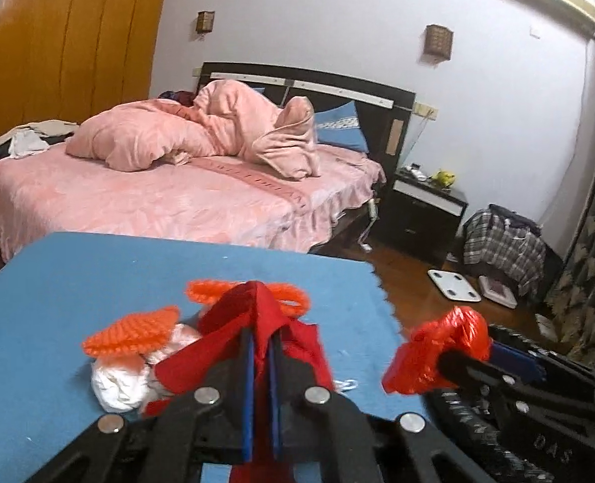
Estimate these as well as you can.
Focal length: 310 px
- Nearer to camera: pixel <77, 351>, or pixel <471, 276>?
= pixel <77, 351>
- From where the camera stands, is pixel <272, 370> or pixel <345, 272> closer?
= pixel <272, 370>
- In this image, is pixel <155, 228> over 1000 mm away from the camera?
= nope
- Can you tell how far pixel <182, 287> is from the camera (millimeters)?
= 372
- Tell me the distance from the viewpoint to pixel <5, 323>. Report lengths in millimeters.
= 222
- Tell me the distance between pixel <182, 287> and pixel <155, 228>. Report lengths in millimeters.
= 281
